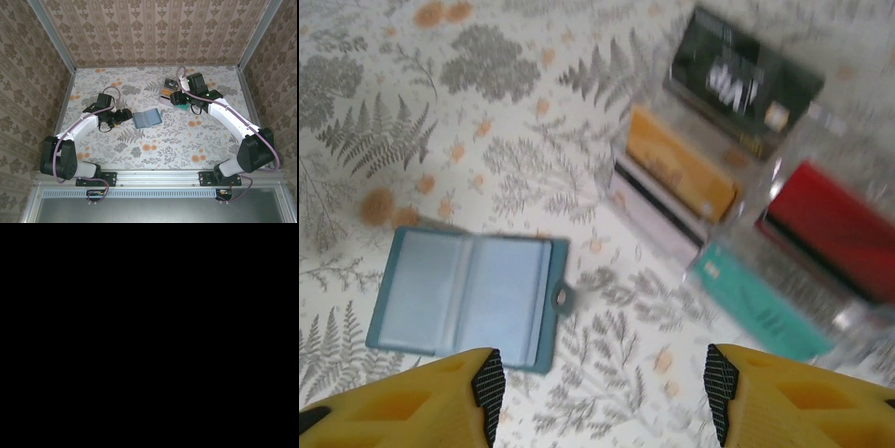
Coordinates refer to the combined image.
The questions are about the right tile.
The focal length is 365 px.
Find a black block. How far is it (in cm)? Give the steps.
Location: (741, 78)
Endpoints: (677, 52), (797, 121)
Size in the image = √((797 − 677)² + (121 − 52)²) = 138 px
Actual size ≈ 8.2 cm
Depth = focal length × actual size ÷ size in the image = 365 × 8.2 ÷ 138 = 21.7 cm
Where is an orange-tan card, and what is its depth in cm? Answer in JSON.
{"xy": [680, 163], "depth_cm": 23.0}
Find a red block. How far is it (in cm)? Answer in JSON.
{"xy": [834, 229], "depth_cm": 18.2}
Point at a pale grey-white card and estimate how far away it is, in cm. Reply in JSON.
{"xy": [652, 211], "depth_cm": 25.8}
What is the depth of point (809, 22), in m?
0.31
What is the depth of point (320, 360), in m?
0.32
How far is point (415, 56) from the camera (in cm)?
40.9
